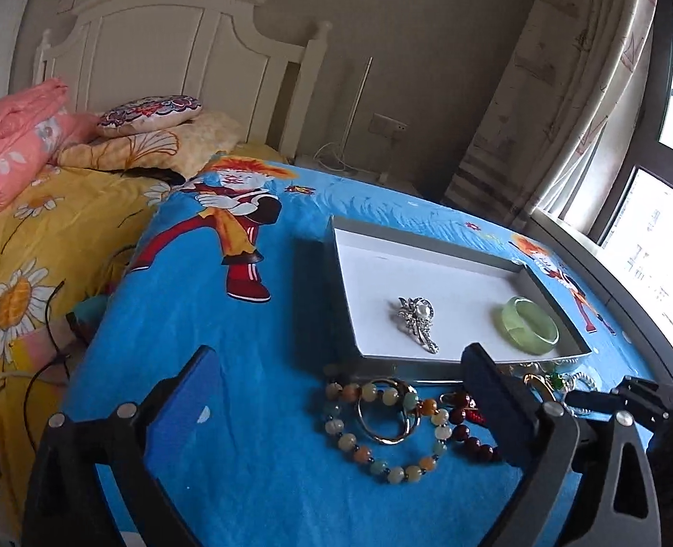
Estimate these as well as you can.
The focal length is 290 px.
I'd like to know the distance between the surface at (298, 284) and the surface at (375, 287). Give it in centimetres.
7.0 centimetres

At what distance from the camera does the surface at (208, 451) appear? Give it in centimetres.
11.7 centimetres

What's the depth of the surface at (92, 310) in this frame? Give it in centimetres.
24.2 centimetres

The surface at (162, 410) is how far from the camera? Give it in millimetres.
67 millimetres

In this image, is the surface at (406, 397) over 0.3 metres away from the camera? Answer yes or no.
No

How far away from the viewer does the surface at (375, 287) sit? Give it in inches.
10.3 inches

